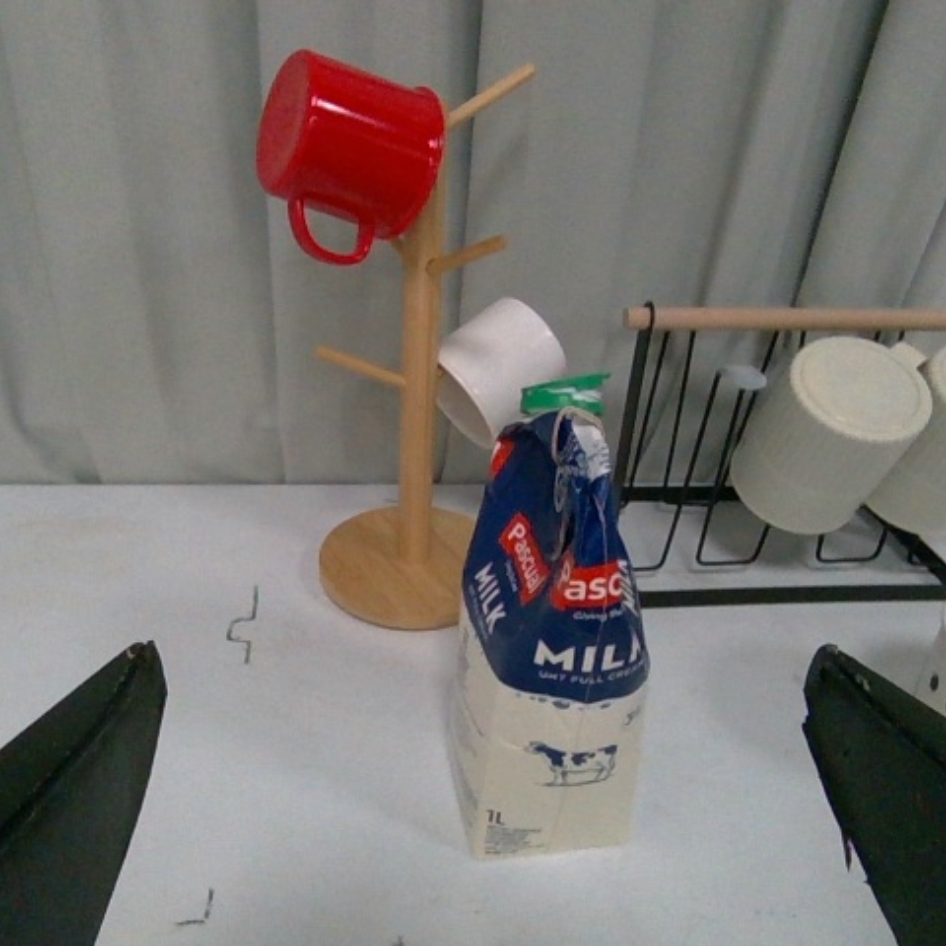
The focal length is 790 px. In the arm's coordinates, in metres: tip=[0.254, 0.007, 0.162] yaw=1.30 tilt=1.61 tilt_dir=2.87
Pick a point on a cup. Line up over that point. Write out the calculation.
Cup: pixel (351, 142)
Where the gripper would land: below the picture
Offset right in the picture ≈ -0.031 m
Offset up in the picture ≈ 0.305 m
Picture right, in the arm's axes = (cos(yaw), sin(yaw)) = (cos(1.30), sin(1.30)) = (0.267, 0.964)
Picture up, in the arm's axes = (-sin(yaw), cos(yaw)) = (-0.964, 0.267)
Move = offset right × picture right + offset up × picture up = -0.031 × (0.267, 0.964) + 0.305 × (-0.964, 0.267) = (-0.302, 0.052) m
Target = tip + move = (0.254, 0.007) + (-0.302, 0.052) = (-0.048, 0.059) m
Distance to move = √((-0.302)² + 0.052²) = 0.306 m
Lined up before the move (within 0.02 m)? 0.306 ≥ 0.02, so no
